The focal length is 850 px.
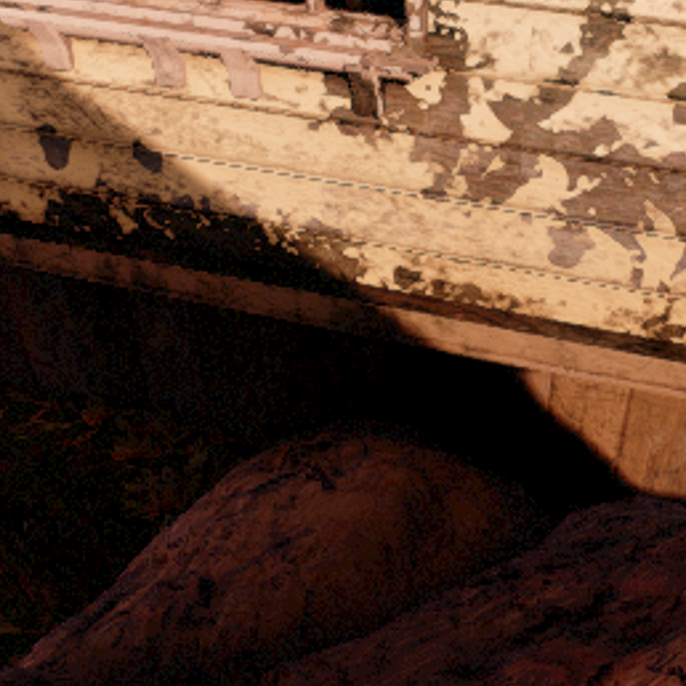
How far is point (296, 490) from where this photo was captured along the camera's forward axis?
2.61m

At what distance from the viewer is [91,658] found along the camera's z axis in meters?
2.36

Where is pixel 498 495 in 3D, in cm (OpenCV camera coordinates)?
(45, 42, 241)

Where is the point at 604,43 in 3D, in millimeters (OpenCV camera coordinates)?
(701, -800, 2111)

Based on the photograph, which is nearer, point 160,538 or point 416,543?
point 416,543

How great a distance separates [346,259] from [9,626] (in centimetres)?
169

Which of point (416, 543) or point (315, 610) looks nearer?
point (315, 610)

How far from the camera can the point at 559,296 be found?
2.67 m

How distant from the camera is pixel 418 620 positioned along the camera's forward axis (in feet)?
5.94

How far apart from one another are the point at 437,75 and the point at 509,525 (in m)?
1.27

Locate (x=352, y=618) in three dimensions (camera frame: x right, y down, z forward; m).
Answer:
(0.04, 0.64, 2.17)

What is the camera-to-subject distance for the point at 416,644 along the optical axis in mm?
1656

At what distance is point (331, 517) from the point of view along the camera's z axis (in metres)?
2.41

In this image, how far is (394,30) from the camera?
2.33 metres

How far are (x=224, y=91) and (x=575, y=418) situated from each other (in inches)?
66.2

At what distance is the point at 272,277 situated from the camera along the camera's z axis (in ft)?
9.83

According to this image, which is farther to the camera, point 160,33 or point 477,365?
point 477,365

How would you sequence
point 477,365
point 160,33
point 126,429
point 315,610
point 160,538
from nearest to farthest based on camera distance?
point 315,610 → point 160,33 → point 160,538 → point 477,365 → point 126,429

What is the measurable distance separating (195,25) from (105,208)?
0.90 m

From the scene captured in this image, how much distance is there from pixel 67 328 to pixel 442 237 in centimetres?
187

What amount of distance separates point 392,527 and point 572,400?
1.04 m

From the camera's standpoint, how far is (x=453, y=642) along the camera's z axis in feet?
5.21

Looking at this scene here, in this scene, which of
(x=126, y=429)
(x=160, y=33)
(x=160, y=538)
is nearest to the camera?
(x=160, y=33)
